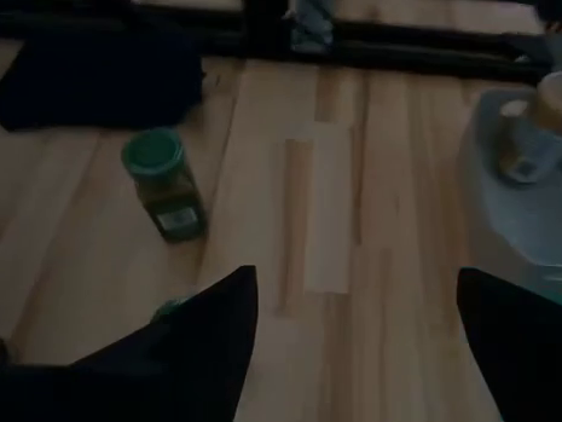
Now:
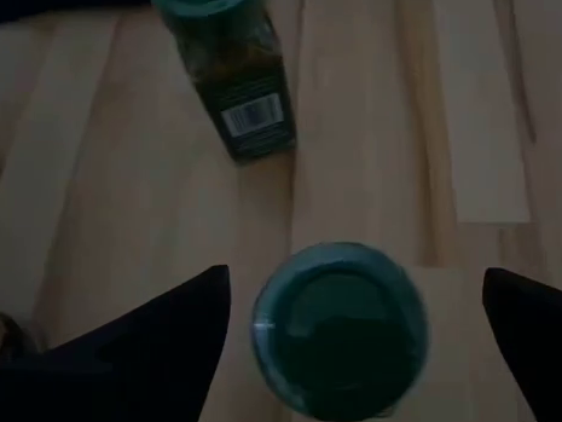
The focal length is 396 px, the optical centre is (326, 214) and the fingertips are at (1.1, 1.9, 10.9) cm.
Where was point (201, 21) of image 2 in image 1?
[147, 176]
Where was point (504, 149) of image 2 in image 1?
[340, 247]
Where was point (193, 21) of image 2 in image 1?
[143, 175]
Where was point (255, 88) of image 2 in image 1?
[179, 205]
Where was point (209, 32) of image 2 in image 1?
[152, 181]
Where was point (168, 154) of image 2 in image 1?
[122, 234]
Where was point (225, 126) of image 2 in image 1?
[160, 223]
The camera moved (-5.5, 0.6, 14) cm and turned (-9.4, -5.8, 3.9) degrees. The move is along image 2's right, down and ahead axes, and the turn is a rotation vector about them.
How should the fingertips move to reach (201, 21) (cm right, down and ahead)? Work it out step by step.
Match in image 1: (147, 176)
Lens distortion: small
With the camera's turn undone = (147, 176) rotated by (9.4, 5.8, -3.9) degrees = (185, 123)
Disparity in y = 123 - 21 = 102 px
Pixels from centre = 123 - 214 = -91 px
Depth = (focal length * move down - pixels from centre * move ahead) / disparity = (396 * 0.6 - (-91) * 14) / 102 = (237.6 - (-1274)) / 102 = 1511.6 / 102 = 14.8 cm
Right of the camera = (x - centre x) * depth / focal length = (201 - 326) * 14.8 / 396 = -4.7 cm
Down from the camera = (y - centre y) * depth / focal length = (21 - 214) * 14.8 / 396 = -7.2 cm
From the fingertips = (right, down, depth) - fingertips = (-4.7, -7.2, 14.8) - (1.1, 1.9, 10.9) = (-5.8, -9.1, 3.9) cm
Between the fingers? no
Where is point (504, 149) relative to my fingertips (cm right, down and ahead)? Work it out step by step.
Match in image 1: (340, 247)
Lens distortion: small
With the camera's turn undone = (340, 247) rotated by (9.4, 5.8, -3.9) degrees = (380, 179)
Disparity in x = 380 - 504 = -124 px
Pixels from centre = 380 - 326 = 54 px
Depth = (focal length * move right - pixels from centre * move ahead) / disparity = (396 * (-5.5) - 54 * 14) / (-124) = (-2178 - 756) / (-124) = -2934 / (-124) = 23.7 cm
Right of the camera = (x - centre x) * depth / focal length = (504 - 326) * 23.7 / 396 = 10.7 cm
Down from the camera = (y - centre y) * depth / focal length = (149 - 214) * 23.7 / 396 = -3.9 cm
From the fingertips = (right, down, depth) - fingertips = (10.7, -3.9, 23.7) - (1.1, 1.9, 10.9) = (9.6, -5.8, 12.8) cm
Between the fingers? no
